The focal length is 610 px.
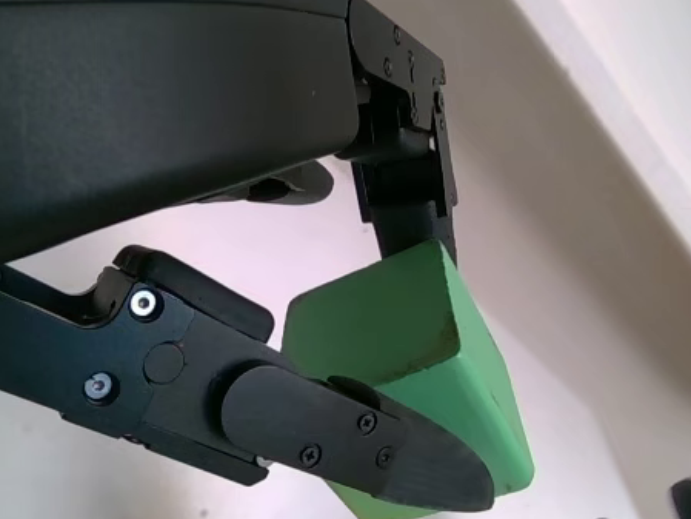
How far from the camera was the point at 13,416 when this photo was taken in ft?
0.685

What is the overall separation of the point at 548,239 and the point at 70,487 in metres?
0.595

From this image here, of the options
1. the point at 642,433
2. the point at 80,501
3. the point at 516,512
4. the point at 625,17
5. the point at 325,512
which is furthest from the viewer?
the point at 642,433

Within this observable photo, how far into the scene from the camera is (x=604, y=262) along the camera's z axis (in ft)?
2.345

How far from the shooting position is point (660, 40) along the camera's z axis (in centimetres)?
66.6

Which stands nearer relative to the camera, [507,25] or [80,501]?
[80,501]

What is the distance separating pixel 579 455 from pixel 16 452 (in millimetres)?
606

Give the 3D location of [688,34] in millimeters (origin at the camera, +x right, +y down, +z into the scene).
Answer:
(362, -237, 665)

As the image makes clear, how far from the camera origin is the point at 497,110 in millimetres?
608

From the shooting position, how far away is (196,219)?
14.47 inches

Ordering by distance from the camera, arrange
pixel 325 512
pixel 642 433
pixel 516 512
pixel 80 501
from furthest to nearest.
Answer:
1. pixel 642 433
2. pixel 516 512
3. pixel 325 512
4. pixel 80 501

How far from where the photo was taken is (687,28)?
66.0cm

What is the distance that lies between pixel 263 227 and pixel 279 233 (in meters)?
0.016

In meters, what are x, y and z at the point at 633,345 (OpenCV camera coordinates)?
(0.366, 0.111, 0.789)

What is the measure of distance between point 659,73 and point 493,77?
0.230 metres

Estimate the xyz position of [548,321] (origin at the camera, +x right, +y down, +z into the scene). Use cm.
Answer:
(25.0, 7.7, 76.1)

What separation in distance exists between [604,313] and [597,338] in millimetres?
40

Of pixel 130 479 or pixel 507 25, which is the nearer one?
pixel 130 479

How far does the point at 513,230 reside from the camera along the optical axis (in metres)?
0.688

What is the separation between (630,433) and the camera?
2.858ft

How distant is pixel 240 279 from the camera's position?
36.8 centimetres

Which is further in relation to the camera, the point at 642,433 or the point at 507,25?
the point at 642,433
